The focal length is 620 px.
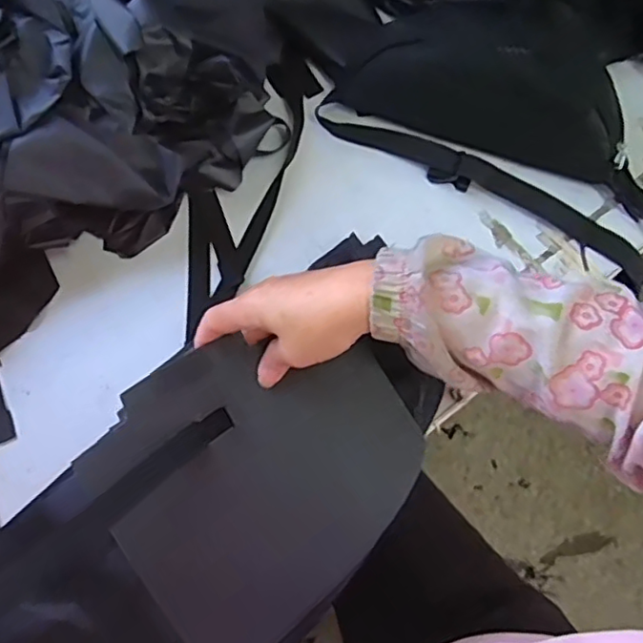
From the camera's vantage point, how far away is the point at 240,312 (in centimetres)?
41.7

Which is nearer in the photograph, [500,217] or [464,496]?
[500,217]

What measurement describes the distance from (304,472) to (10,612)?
21.8 cm

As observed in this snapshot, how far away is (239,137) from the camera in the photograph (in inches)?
21.90

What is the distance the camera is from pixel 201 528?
42.5cm

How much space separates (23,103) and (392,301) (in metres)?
0.348

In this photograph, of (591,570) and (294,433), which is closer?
(294,433)

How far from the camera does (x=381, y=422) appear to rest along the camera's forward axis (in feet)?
1.497

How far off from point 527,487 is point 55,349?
0.996 m

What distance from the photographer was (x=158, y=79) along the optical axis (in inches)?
20.59

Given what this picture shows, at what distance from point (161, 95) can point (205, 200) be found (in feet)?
0.346

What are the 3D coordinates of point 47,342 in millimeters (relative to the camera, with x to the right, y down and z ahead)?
(-242, 18, 543)

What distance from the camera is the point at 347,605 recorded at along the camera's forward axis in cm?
58.8

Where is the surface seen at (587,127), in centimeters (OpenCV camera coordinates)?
(24.3, -17.7, 56.7)

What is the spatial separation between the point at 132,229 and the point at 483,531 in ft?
3.059

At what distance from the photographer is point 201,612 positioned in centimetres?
41.6

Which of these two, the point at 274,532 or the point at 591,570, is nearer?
the point at 274,532

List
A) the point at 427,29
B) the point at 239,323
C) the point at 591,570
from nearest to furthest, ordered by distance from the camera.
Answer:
the point at 239,323 → the point at 427,29 → the point at 591,570

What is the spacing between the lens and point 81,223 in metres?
0.577

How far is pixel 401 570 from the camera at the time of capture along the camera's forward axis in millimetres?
582

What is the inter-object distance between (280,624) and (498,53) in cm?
51.9

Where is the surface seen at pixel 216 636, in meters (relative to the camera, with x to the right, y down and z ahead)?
(-0.072, 0.215, 0.415)

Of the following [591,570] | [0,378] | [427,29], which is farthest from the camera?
[591,570]
